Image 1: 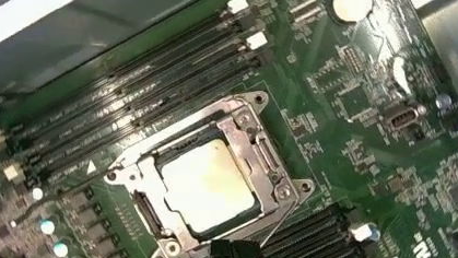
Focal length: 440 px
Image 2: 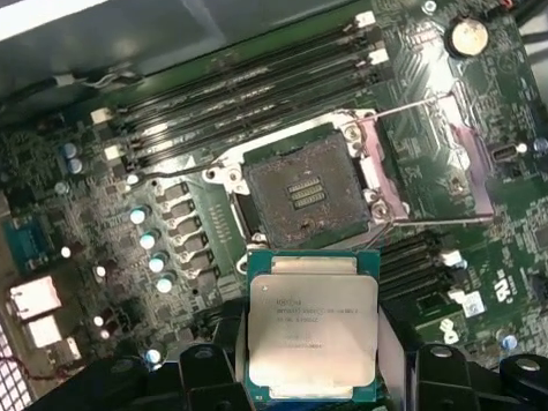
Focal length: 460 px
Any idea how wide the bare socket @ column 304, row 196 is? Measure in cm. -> 5.8 centimetres.
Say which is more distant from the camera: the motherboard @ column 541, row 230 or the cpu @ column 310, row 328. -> The motherboard.
